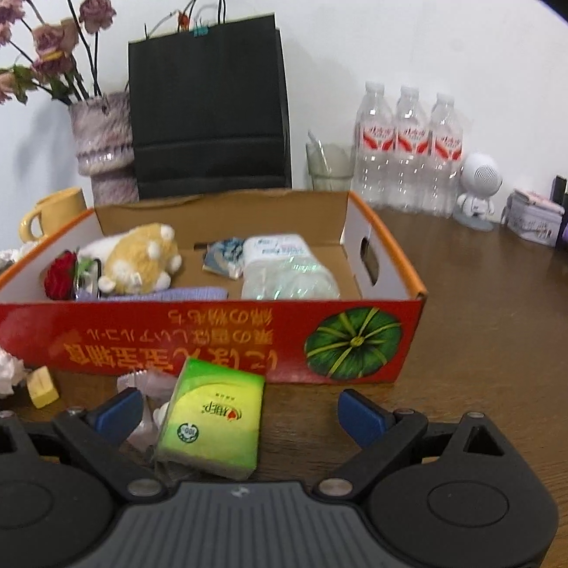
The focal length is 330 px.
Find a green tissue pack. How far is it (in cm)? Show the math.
Pixel: (214, 424)
Opposite edges: (168, 407), (259, 430)
Size in pixels = sqrt((259 - 168)^2 + (430 - 407)^2) = 94 px
Real size ≈ 5.1 cm
Depth = focal length * real size / size in pixels = 330 * 5.1 / 94 = 17.9 cm
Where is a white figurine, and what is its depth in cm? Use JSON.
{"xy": [477, 192], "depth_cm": 43.3}
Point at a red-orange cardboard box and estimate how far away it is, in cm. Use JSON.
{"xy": [196, 341], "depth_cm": 19.8}
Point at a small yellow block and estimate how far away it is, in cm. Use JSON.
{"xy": [42, 386], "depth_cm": 21.1}
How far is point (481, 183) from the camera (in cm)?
41.5
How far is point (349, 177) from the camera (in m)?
0.498
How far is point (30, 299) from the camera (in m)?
0.275
